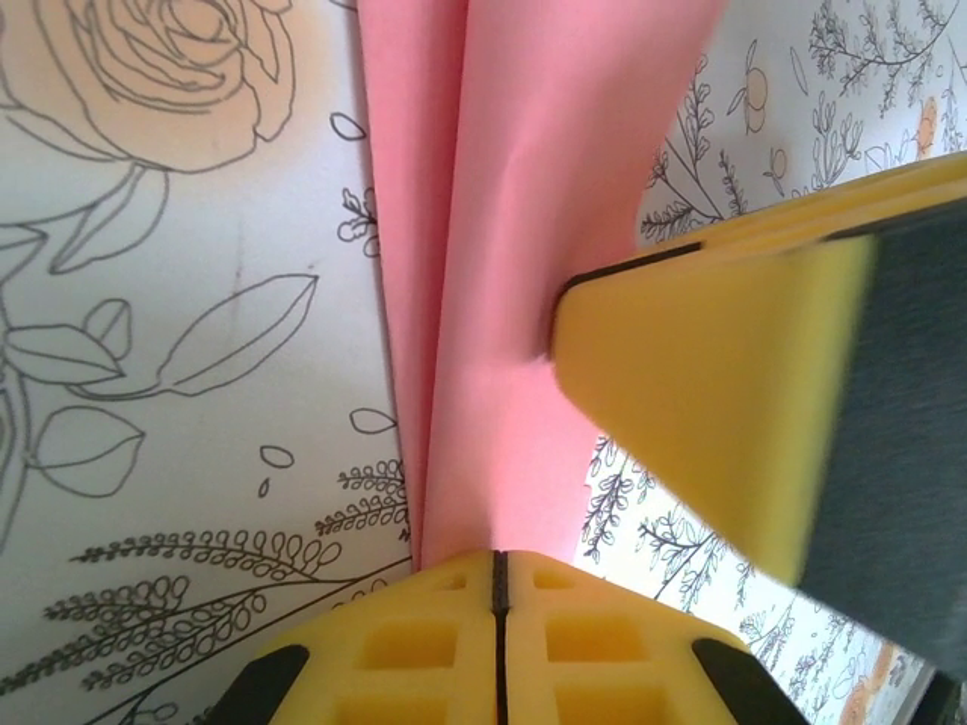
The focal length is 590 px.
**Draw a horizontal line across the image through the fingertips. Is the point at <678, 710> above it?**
no

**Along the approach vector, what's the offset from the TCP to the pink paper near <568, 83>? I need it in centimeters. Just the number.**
3

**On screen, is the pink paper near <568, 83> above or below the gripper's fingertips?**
above

